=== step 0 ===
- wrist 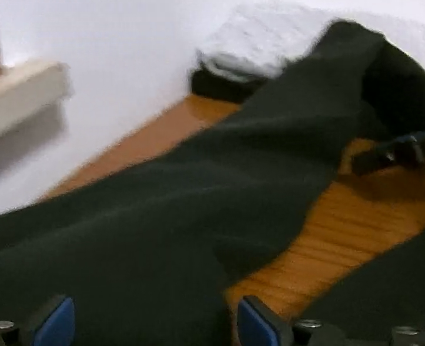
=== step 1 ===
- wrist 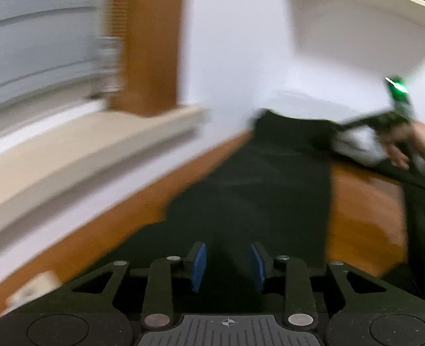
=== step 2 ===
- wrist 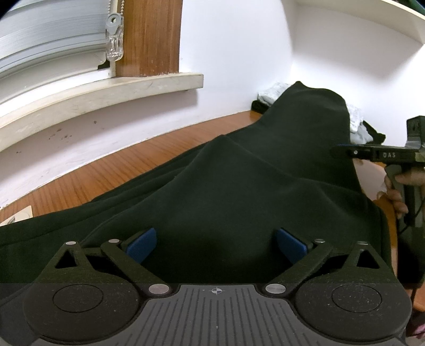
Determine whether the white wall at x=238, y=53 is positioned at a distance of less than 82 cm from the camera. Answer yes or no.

Yes

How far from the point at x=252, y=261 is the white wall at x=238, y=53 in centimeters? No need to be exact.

49

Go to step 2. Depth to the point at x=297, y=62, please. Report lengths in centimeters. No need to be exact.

67

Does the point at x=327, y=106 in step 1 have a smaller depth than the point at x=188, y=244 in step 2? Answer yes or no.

No

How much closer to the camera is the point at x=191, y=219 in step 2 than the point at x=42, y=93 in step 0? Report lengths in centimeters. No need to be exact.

12

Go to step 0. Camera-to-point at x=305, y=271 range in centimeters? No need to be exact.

27

